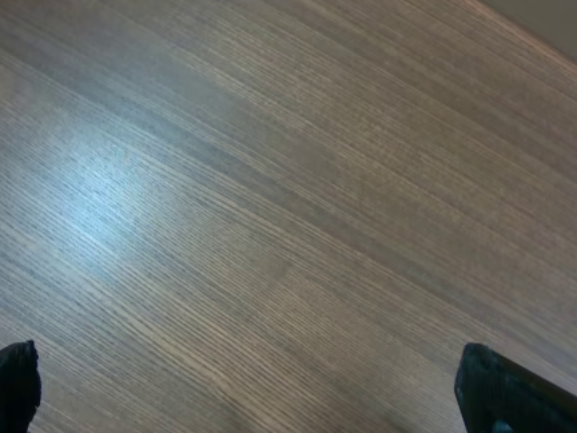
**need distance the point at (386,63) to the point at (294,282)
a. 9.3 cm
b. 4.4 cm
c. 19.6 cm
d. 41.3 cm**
c

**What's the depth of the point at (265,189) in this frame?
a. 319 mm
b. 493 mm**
a

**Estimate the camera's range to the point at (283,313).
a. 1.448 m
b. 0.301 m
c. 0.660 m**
b

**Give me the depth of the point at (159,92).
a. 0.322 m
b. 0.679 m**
a

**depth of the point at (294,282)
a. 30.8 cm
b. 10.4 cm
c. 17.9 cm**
a

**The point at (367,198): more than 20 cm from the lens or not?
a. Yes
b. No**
a

